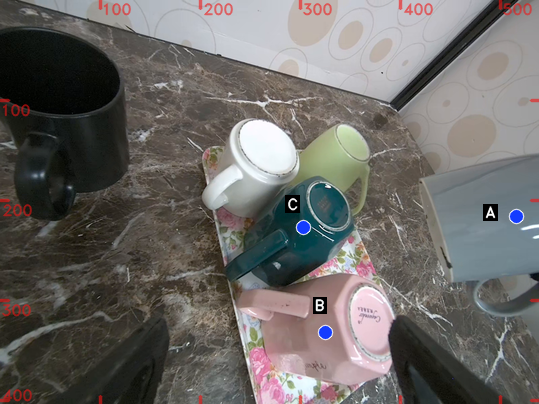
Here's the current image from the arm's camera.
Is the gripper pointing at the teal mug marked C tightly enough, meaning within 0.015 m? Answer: No
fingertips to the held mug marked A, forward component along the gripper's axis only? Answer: 0.060 m
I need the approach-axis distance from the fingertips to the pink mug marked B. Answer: 0.043 m
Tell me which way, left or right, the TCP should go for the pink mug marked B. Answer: Right
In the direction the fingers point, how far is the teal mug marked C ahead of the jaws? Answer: 0.095 m
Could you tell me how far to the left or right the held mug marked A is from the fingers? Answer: 0.152 m right
